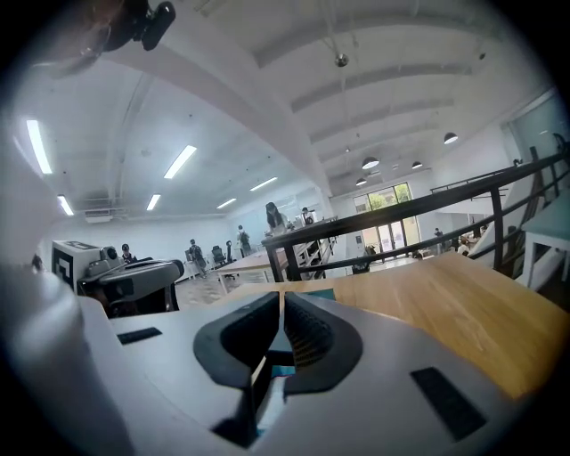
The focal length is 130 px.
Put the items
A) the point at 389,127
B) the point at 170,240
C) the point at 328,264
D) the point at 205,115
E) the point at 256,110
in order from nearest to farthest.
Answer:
the point at 328,264, the point at 256,110, the point at 205,115, the point at 389,127, the point at 170,240

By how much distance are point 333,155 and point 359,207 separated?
3.469 metres

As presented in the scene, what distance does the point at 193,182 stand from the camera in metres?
4.698

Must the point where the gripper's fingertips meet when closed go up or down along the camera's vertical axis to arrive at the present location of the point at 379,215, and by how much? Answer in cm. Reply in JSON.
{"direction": "up", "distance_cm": 10.8}

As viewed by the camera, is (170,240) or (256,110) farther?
(170,240)

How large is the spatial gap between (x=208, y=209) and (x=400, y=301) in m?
7.933

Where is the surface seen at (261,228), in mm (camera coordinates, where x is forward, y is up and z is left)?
(6651, -76, 1097)

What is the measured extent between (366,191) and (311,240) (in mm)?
7445

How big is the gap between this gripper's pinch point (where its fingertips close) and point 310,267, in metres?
0.764

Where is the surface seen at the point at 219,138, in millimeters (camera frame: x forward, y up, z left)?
(3040, 2371, 1709)

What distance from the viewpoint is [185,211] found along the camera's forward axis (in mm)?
5795

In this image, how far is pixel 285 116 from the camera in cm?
277.1

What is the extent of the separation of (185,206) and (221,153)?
12.600 ft

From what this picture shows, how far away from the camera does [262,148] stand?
4070 millimetres

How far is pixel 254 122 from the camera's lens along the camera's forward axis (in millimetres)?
1191

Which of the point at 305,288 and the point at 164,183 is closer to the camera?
the point at 305,288

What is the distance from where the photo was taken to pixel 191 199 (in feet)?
19.610

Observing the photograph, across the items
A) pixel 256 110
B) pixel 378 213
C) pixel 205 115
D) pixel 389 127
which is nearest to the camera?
pixel 378 213

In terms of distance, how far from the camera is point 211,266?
247.13 inches

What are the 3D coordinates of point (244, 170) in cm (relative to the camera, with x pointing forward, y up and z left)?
(524.0, 233.9, 161.2)

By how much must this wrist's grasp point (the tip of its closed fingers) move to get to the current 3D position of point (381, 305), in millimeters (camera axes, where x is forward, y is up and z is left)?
(221, -188, -309)

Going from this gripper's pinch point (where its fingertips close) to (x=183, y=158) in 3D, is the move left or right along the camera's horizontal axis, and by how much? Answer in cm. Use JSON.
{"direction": "left", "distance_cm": 196.5}

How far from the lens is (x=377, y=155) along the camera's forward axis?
5.611 m

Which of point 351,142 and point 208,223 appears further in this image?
point 208,223

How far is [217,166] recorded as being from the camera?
4313 mm

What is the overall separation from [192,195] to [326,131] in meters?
6.311

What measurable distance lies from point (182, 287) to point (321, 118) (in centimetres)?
770.9
